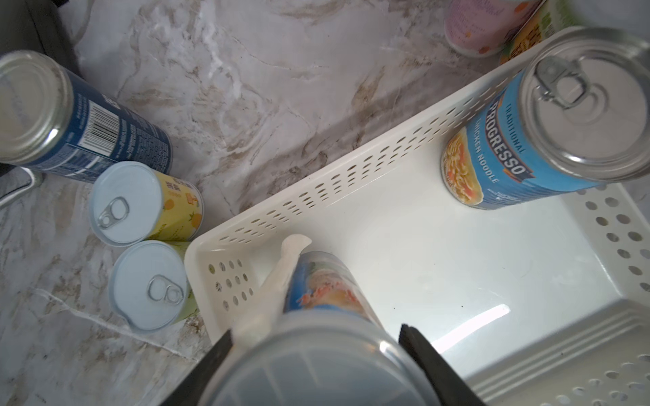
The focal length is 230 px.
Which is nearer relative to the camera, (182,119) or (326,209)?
(326,209)

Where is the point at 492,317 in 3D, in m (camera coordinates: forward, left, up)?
(0.220, -0.165, -0.096)

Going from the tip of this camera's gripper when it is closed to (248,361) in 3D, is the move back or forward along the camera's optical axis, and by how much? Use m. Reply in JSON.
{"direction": "back", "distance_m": 0.041}

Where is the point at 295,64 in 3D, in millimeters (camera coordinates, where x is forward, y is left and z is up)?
(273, 31, 164)

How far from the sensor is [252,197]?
260mm

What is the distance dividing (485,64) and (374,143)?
193mm

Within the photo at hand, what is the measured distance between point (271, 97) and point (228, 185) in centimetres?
11.0

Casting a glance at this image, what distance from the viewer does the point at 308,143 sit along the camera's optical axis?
26.0cm

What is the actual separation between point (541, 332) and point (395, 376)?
0.257 m

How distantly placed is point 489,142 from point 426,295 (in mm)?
142

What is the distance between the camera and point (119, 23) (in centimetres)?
30.6

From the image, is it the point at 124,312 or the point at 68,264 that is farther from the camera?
the point at 68,264

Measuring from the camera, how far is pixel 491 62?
0.248 meters

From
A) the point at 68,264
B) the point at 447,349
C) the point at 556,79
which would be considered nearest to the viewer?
the point at 556,79

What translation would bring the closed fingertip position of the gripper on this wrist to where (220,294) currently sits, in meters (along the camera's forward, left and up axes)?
(0.086, 0.080, -0.012)

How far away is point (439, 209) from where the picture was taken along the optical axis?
9.25 inches

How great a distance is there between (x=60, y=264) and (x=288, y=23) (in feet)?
1.280

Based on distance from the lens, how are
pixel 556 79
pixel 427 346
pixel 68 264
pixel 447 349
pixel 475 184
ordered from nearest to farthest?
pixel 427 346 → pixel 556 79 → pixel 475 184 → pixel 447 349 → pixel 68 264

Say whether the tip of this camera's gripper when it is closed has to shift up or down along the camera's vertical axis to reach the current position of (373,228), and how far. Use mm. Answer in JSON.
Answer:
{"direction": "up", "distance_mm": 34}

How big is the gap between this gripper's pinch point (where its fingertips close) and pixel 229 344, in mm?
39

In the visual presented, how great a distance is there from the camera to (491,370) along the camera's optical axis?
215 millimetres

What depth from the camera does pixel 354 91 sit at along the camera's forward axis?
10.28 inches

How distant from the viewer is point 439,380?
0.066 metres

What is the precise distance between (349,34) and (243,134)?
0.168 metres

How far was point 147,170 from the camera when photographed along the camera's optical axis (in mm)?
209

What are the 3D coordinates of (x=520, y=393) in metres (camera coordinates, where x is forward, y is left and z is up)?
(0.202, -0.177, -0.151)

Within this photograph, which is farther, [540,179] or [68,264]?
[68,264]
